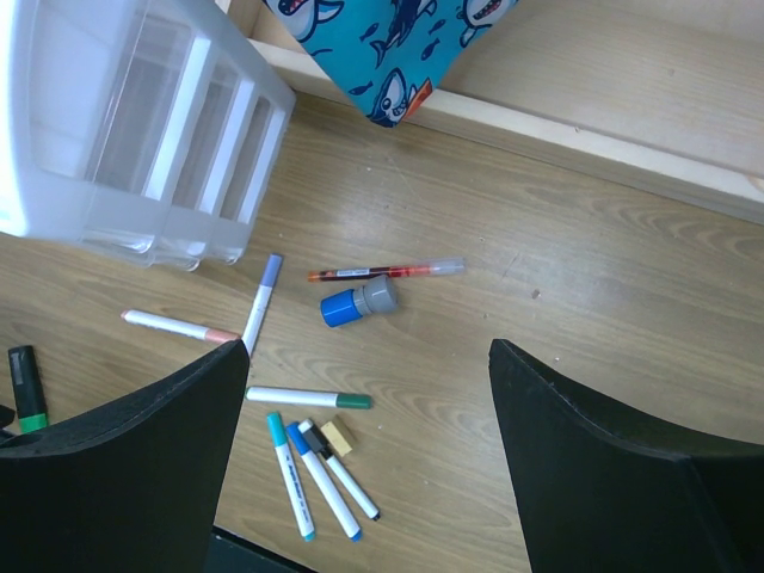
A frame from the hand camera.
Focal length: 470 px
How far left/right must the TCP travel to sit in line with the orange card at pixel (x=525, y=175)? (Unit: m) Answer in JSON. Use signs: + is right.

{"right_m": null}

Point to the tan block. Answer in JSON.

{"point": [338, 438]}

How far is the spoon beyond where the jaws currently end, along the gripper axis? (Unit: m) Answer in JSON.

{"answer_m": null}

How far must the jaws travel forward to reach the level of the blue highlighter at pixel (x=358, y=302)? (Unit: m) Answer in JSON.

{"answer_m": 0.171}

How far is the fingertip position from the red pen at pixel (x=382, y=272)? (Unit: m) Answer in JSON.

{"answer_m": 0.274}

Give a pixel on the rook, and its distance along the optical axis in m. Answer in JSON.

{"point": null, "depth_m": null}

